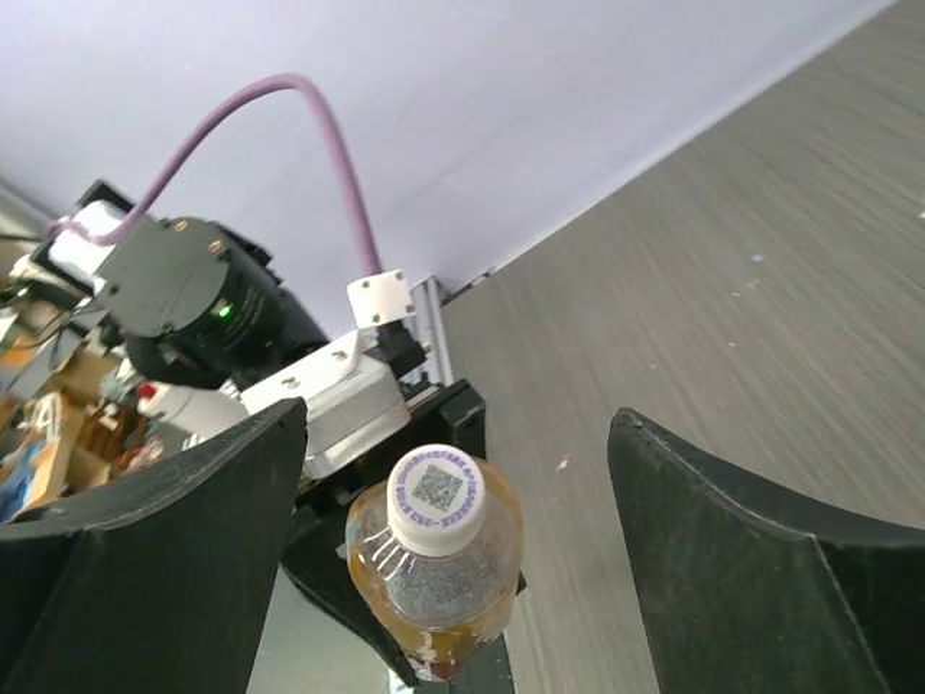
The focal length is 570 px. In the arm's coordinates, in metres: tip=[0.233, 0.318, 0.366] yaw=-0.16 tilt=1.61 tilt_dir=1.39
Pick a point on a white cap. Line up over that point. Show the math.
White cap: pixel (435, 498)
Where the gripper would land: (756, 677)
Gap right in the picture: about -0.022 m
Gap up in the picture: about -0.009 m (as if seen from straight overhead; perspective puts the point's pixel above the landing spot)
Picture right, in the arm's axes = (cos(yaw), sin(yaw)) = (cos(-0.16), sin(-0.16)) = (0.987, -0.159)
Picture up, in the arm's axes = (-sin(yaw), cos(yaw)) = (0.159, 0.987)
Move = gap right * picture right + gap up * picture up = -0.022 * (0.987, -0.159) + (-0.009) * (0.159, 0.987) = (-0.023, -0.005) m
New position = tip + move = (0.233, 0.318) + (-0.023, -0.005) = (0.210, 0.313) m
Distance to move = sqrt((-0.023)^2 + (-0.005)^2) = 0.024 m
Lined up to begin with (within 0.02 m)? 0.024 >= 0.02, so no
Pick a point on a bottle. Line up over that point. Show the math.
Bottle: pixel (435, 534)
Where the gripper would land: (756, 677)
Gap right in the picture: about -0.023 m
Gap up in the picture: about -0.018 m (as if seen from straight overhead; perspective puts the point's pixel above the landing spot)
Picture right, in the arm's axes = (cos(yaw), sin(yaw)) = (cos(-0.16), sin(-0.16)) = (0.987, -0.159)
Picture up, in the arm's axes = (-sin(yaw), cos(yaw)) = (0.159, 0.987)
Move = gap right * picture right + gap up * picture up = -0.023 * (0.987, -0.159) + (-0.018) * (0.159, 0.987) = (-0.026, -0.014) m
New position = tip + move = (0.233, 0.318) + (-0.026, -0.014) = (0.207, 0.304) m
Distance to move = sqrt((-0.026)^2 + (-0.014)^2) = 0.030 m
Lined up to begin with (within 0.02 m)? 0.030 >= 0.02, so no
